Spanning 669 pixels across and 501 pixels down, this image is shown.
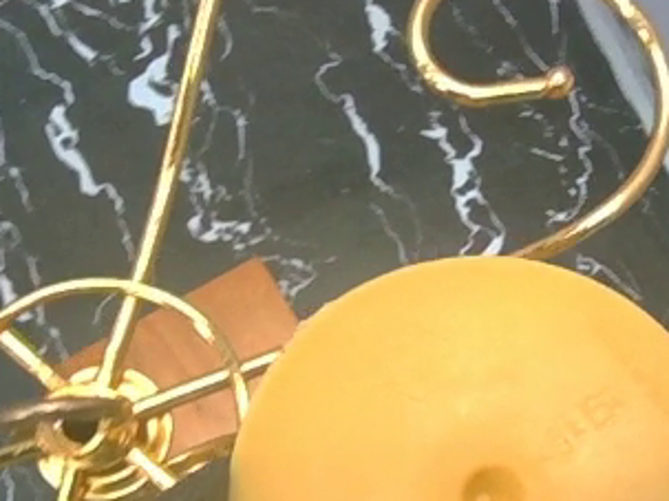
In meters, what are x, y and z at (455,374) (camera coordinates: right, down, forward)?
(0.017, 0.018, 0.134)

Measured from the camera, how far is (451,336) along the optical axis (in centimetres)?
13.7

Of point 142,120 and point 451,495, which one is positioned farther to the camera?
point 142,120

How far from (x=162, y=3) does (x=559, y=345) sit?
0.465 meters

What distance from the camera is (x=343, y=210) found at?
525mm

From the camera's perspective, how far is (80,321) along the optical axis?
0.514m

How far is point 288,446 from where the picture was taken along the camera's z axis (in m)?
0.136

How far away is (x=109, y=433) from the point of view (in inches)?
6.68

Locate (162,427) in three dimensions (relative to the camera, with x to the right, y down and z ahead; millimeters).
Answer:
(-32, 34, 187)

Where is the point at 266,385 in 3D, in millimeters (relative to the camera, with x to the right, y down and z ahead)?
(-10, 20, 142)

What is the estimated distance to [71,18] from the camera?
55.9 cm

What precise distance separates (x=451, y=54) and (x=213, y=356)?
214mm

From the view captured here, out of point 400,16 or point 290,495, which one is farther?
point 400,16

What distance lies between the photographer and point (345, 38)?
55.2 cm

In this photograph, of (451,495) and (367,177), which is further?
(367,177)

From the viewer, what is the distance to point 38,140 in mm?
541

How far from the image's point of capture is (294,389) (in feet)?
0.455

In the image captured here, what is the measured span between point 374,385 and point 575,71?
1.457 ft

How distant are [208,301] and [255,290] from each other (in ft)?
0.076

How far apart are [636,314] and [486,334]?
24mm

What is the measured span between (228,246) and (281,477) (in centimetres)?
39.1
